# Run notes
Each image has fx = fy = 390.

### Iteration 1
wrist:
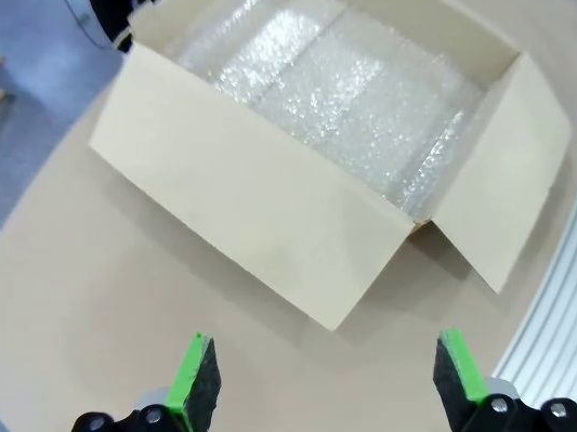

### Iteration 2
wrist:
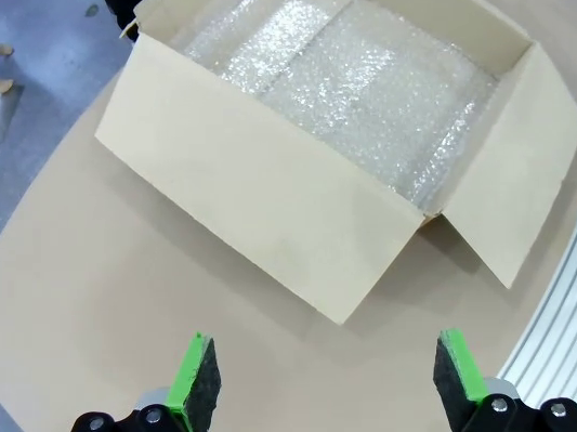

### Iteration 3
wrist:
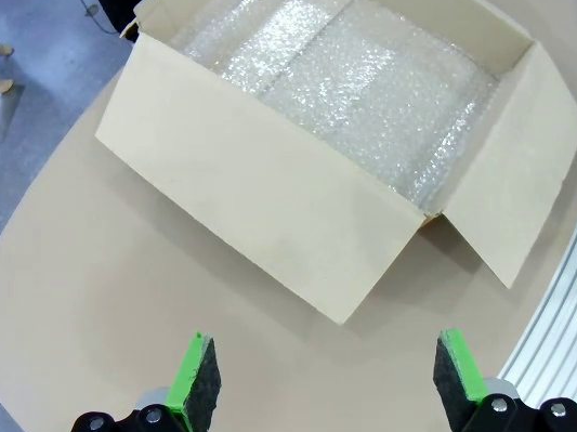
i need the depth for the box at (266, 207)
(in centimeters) approx. 35.1 cm
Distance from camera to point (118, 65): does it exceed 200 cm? no
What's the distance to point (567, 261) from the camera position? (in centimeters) approx. 53.0 cm
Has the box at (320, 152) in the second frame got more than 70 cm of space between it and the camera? no
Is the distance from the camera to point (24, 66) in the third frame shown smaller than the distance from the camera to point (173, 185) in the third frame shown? no
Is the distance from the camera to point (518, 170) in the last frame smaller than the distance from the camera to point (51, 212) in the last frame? yes
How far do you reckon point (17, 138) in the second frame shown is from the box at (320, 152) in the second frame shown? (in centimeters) approx. 170.4 cm
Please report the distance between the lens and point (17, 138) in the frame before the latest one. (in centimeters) approx. 144.9 cm
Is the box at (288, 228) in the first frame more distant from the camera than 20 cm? yes
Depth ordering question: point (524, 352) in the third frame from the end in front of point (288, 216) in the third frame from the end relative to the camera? no
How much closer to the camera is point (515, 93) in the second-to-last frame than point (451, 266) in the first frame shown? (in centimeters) 8.4 cm
